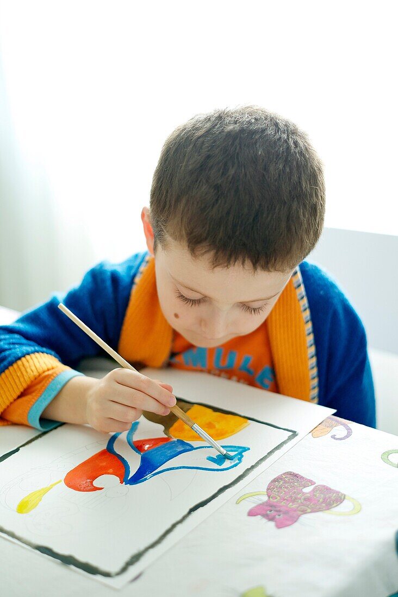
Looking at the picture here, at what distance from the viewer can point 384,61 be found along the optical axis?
1.03 meters

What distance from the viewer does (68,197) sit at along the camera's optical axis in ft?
5.31

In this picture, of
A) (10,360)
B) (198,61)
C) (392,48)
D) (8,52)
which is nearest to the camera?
(10,360)

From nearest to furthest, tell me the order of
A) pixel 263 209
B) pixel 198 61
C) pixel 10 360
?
pixel 263 209 → pixel 10 360 → pixel 198 61

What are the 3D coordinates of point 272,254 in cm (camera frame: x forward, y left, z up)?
(67, -8, 5)

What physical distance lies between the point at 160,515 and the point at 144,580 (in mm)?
81

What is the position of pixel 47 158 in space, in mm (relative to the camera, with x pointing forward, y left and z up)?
(1616, 392, 363)

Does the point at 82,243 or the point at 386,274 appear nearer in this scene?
the point at 386,274

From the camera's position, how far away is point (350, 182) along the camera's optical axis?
114 centimetres

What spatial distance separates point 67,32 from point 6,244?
65cm

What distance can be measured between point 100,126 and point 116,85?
0.11 meters

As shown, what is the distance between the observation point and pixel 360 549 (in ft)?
1.65

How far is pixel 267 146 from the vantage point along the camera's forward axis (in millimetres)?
674

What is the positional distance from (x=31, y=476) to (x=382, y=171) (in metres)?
0.80

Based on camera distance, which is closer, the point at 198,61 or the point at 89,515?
the point at 89,515

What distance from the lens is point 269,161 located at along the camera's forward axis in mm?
666

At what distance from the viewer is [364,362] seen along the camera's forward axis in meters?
0.90

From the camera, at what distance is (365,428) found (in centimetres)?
71

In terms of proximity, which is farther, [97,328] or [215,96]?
[215,96]

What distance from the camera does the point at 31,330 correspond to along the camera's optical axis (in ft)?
2.82

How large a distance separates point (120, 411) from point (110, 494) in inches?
4.6

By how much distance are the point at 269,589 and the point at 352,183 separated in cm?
83

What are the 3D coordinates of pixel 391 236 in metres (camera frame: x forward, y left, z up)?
(1.06, -0.33, 0.11)
